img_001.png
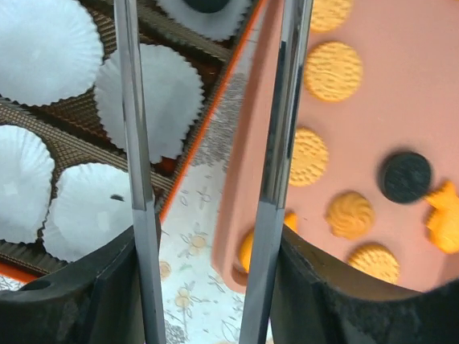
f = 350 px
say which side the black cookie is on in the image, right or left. right
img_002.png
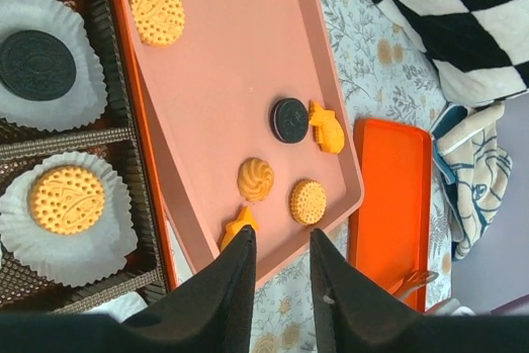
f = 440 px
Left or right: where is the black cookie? left
